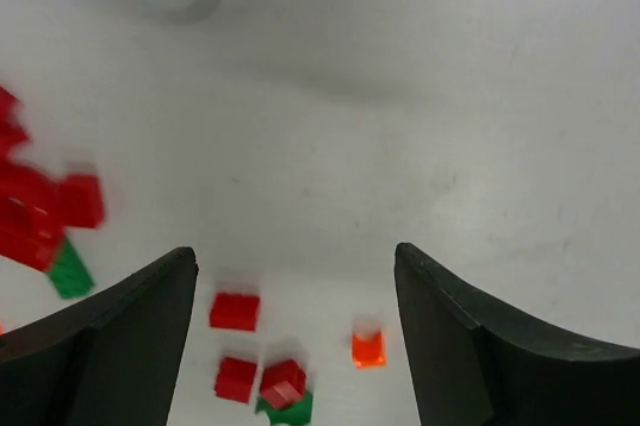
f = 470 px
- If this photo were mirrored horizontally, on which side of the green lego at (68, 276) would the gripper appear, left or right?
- Left
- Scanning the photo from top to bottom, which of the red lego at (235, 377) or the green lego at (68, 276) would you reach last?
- The red lego
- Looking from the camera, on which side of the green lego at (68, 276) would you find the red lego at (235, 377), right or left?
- Right
